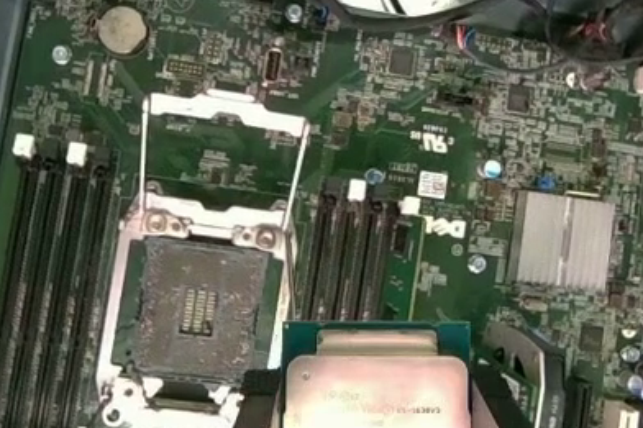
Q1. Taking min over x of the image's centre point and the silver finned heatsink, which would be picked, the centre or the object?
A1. The centre

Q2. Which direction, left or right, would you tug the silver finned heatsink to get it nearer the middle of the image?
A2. Left

